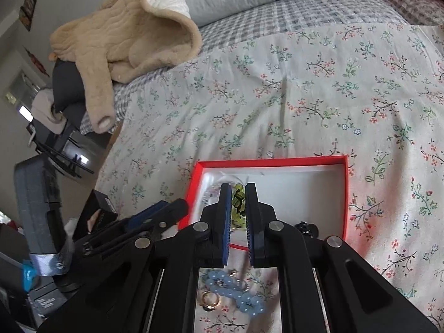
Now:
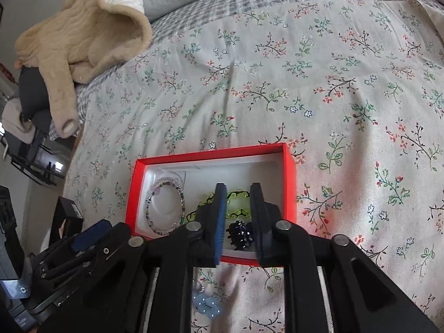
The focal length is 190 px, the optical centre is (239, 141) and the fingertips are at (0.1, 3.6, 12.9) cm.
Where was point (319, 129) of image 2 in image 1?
[366, 146]
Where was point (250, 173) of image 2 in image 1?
[313, 181]
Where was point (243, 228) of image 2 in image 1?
[307, 228]
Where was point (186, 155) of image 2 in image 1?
[253, 161]
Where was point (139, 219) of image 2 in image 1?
[194, 218]
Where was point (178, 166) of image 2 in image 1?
[241, 171]
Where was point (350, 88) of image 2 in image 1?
[392, 111]
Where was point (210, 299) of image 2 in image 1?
[255, 298]
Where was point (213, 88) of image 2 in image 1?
[267, 101]
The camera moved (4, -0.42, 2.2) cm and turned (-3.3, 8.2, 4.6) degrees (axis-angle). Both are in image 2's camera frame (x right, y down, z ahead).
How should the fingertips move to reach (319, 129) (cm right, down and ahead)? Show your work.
Match in image 1: (366, 146)
Lens distortion: too large to triangulate
Depth by eye ≈ 19.8 cm
Right of the camera ≈ 8.9 cm
Down from the camera ≈ -1.3 cm
Offset = (right, down, depth) - fingertips = (8.9, -1.3, 19.8) - (0.1, 3.6, 12.9) = (8.8, -4.9, 6.9) cm
Would the fingertips close on that exact spot? no
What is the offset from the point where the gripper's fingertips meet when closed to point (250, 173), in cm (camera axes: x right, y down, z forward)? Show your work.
Match in image 1: (313, 181)
Lens distortion: too large to triangulate
Depth by eye ≈ 16.4 cm
Right of the camera = (x - centre x) × depth / focal length = (250 - 239) × 16.4 / 190 = 0.9 cm
Down from the camera = (y - centre y) × depth / focal length = (173 - 141) × 16.4 / 190 = 2.8 cm
Offset = (right, down, depth) - fingertips = (0.9, 2.8, 16.4) - (0.1, 3.6, 12.9) = (0.8, -0.8, 3.5) cm
Would the fingertips close on that exact spot? no
